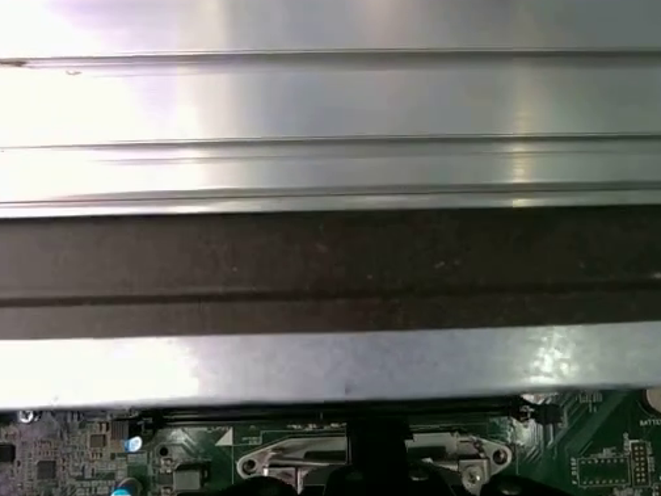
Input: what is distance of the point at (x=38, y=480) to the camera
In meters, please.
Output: 0.194 m
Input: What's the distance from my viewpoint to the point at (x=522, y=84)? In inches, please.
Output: 9.2 in
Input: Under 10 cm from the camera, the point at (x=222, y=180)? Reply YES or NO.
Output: NO
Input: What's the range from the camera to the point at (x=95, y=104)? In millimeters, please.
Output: 234 mm
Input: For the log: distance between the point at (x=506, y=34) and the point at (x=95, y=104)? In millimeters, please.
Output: 190 mm
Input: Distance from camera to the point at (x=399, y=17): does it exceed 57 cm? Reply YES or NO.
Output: NO
